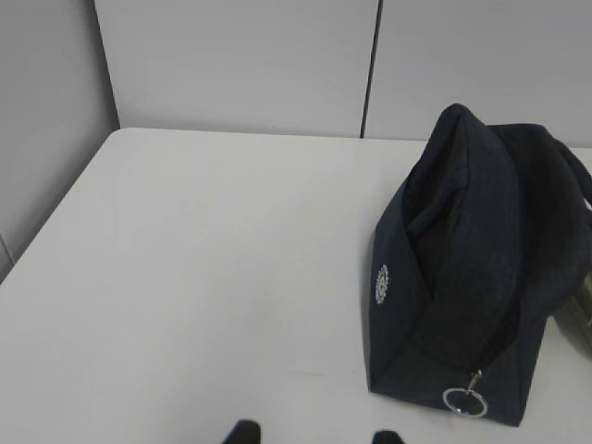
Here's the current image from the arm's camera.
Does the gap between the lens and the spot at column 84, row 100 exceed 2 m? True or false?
False.

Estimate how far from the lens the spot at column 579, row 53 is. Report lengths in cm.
Around 61.7 cm.

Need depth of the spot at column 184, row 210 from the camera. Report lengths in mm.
Around 551 mm.

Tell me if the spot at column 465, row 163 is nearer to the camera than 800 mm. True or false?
True.

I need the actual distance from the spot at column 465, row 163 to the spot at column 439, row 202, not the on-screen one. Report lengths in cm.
Around 3.4 cm.

